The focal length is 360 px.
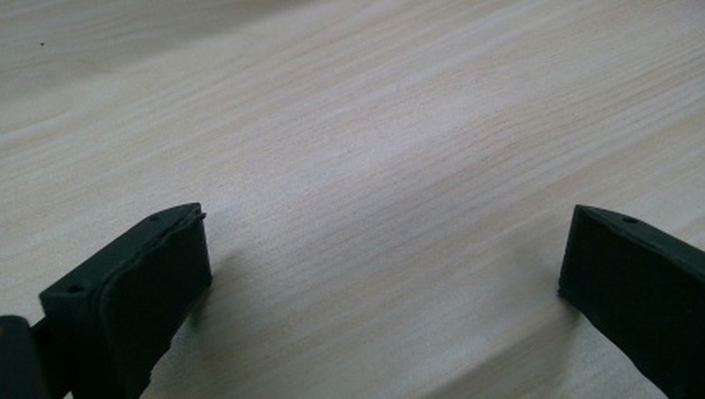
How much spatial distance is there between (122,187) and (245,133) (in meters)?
0.040

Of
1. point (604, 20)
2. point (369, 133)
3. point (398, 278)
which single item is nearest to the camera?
point (398, 278)

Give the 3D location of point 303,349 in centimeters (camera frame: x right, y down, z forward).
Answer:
(-1.2, 3.8, 9.0)

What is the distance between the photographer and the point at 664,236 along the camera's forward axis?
0.067 m

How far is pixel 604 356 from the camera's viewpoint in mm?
89

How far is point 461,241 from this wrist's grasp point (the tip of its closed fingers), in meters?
0.024

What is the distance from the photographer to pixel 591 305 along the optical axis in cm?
7.8

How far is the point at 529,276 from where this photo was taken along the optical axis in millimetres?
98

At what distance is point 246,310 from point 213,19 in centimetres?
11.5

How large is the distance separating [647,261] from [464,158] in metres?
0.058

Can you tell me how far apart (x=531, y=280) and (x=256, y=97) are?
0.340 feet

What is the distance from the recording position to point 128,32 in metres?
0.140

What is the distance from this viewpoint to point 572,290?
88 millimetres

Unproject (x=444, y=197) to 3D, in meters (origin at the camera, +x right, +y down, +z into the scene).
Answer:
(0.028, -0.001, 0.108)

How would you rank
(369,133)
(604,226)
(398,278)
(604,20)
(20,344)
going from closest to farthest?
(20,344) < (604,226) < (398,278) < (369,133) < (604,20)

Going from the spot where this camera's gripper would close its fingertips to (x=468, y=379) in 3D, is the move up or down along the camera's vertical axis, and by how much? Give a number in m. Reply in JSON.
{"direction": "down", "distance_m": 0.036}

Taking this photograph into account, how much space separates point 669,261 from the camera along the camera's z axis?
0.199ft

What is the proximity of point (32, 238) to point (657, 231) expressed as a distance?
155mm

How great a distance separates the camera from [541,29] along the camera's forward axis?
0.461ft

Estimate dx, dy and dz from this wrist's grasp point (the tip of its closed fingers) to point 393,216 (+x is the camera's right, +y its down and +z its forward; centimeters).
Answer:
(0.2, -0.2, -0.8)

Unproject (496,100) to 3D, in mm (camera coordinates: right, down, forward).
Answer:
(50, -34, 124)

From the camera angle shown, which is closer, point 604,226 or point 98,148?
point 604,226

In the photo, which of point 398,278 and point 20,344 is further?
point 398,278

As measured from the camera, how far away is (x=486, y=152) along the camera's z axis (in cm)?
11.5

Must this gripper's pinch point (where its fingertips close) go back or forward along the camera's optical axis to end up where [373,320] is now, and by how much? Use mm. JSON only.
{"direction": "back", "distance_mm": 21}

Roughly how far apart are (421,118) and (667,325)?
0.271ft

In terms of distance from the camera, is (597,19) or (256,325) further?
(597,19)
